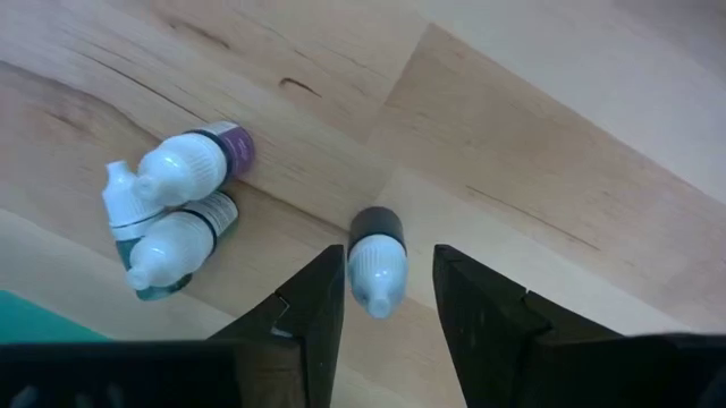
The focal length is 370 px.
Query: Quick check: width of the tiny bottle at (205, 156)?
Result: My estimate is 17 millimetres.
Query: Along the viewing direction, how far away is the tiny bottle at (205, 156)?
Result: Somewhere near 96 millimetres.
